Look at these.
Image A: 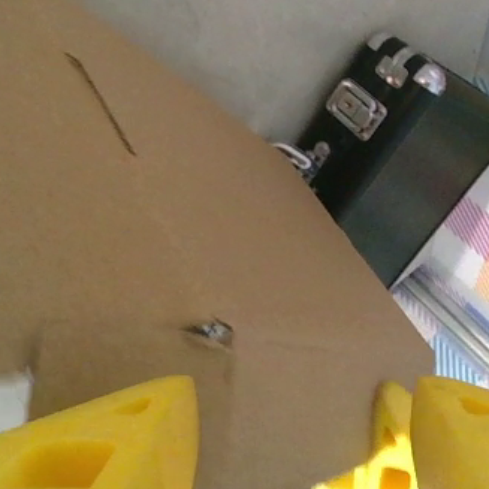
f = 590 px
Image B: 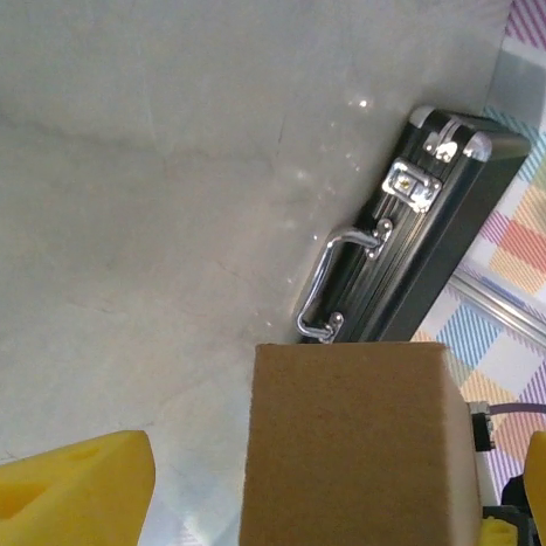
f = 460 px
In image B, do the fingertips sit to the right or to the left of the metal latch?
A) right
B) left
B
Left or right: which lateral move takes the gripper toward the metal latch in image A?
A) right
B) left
A
